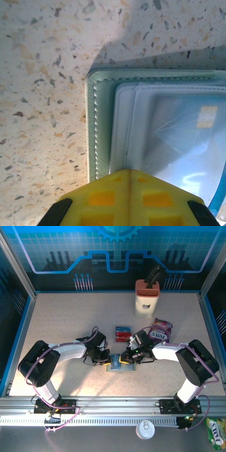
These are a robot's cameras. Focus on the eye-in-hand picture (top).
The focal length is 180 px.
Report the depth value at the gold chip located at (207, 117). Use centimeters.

8.7 centimeters

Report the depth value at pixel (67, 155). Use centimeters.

7.8 centimeters

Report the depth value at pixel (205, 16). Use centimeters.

8.0 centimeters

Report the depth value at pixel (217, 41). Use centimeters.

9.0 centimeters

